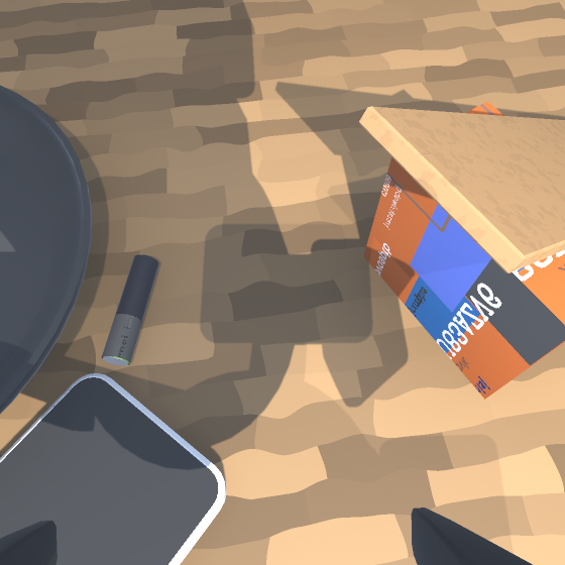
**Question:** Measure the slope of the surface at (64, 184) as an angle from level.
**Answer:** 38 deg

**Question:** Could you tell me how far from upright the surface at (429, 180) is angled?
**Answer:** 30 deg

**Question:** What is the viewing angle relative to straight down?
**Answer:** 28 deg

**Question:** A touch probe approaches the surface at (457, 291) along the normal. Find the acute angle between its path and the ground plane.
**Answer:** 0 deg

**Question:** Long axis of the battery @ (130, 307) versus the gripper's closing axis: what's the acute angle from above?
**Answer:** 80 deg

